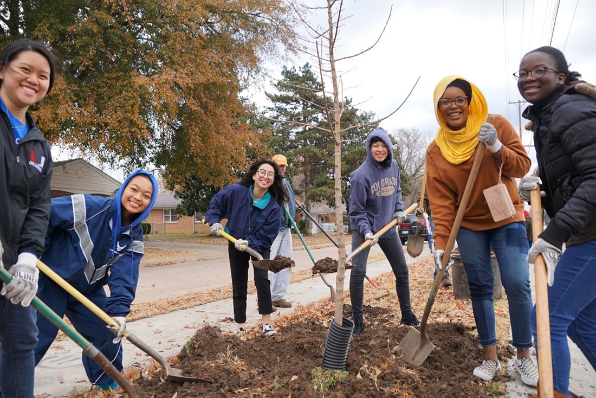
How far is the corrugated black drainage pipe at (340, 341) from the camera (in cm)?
269.3
